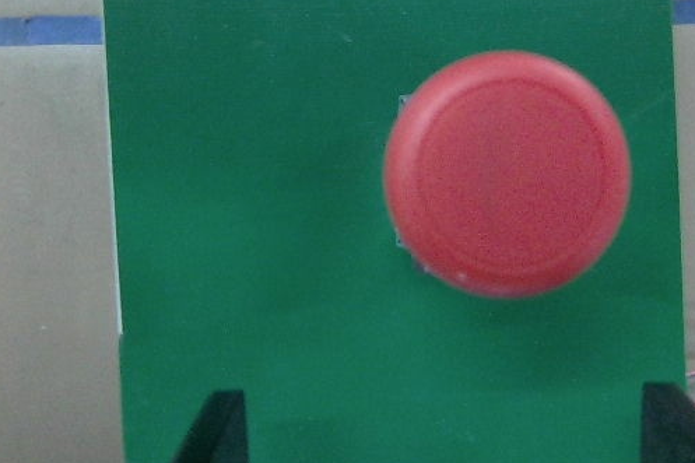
open gripper how much for the red cap?
a. 6cm
b. 3cm
Answer: a
